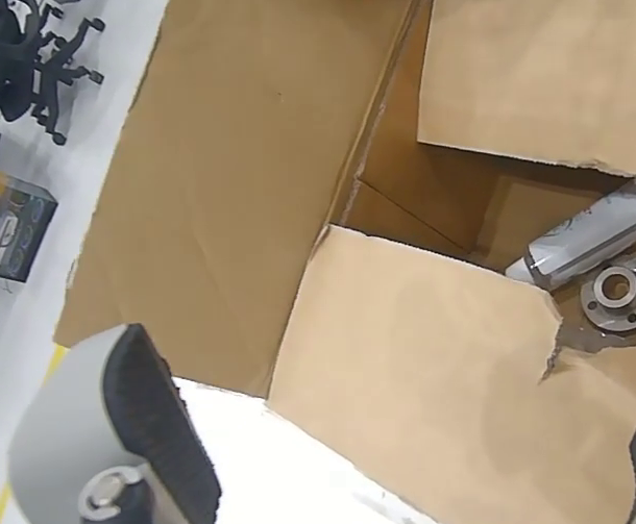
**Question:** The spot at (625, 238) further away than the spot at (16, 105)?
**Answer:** No.

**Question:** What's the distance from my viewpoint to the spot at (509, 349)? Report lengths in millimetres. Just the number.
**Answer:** 212

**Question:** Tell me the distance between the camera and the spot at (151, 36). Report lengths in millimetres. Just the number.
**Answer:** 2610

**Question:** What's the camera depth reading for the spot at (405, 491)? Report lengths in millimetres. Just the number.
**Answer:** 234

